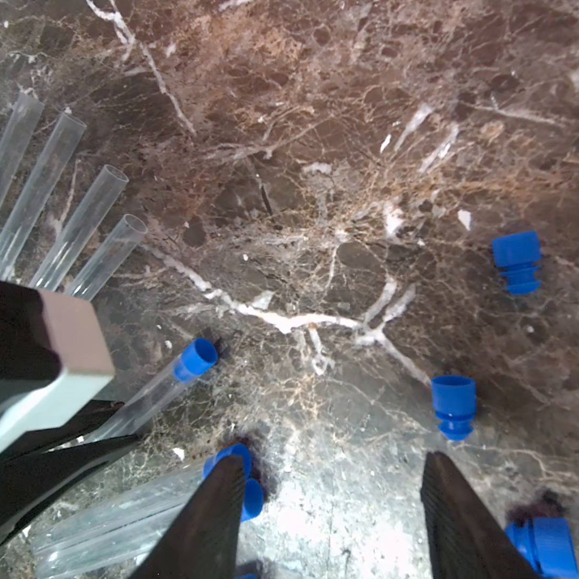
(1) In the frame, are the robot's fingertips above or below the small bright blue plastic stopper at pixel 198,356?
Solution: below
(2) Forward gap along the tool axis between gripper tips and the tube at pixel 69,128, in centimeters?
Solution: 21.0 cm
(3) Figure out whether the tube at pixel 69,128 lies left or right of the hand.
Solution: left
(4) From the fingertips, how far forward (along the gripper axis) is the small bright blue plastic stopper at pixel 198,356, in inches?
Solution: 3.2 in
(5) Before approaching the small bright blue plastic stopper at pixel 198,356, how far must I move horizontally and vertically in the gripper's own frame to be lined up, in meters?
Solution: left by 0.066 m, down by 0.032 m
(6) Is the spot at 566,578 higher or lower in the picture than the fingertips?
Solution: lower
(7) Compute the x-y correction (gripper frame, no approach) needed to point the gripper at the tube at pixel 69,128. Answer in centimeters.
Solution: left by 18.8 cm, up by 5.5 cm
